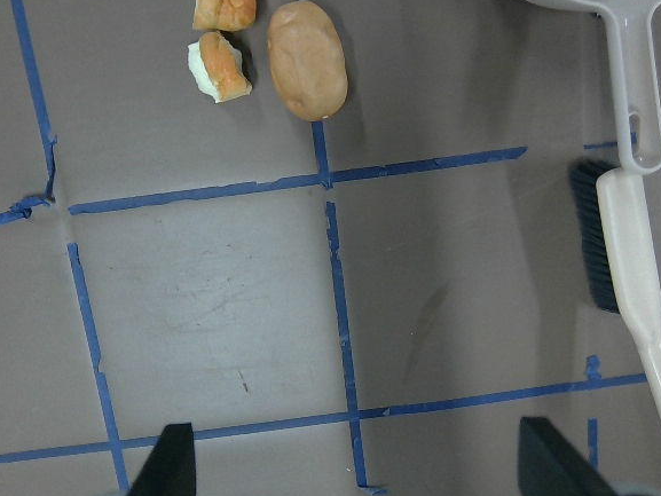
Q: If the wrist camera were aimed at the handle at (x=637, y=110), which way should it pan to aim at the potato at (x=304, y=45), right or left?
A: left
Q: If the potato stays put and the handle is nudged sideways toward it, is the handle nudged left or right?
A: left
